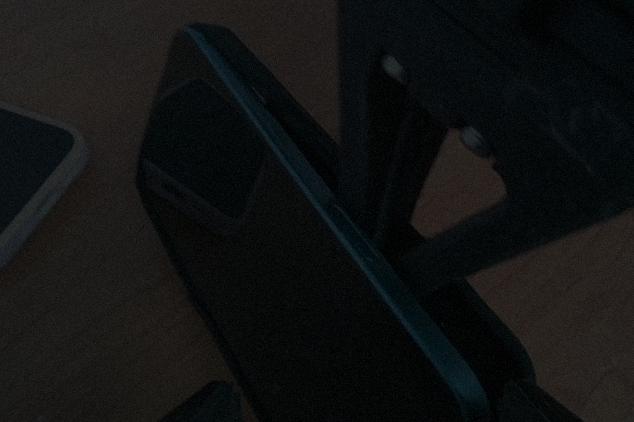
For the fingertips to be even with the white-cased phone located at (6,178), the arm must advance 11 centimetres.
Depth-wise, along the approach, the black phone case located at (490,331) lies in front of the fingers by 2 centimetres.
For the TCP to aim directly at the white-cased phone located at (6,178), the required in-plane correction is 14 centimetres left and 1 centimetre up.
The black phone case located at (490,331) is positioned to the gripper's right.
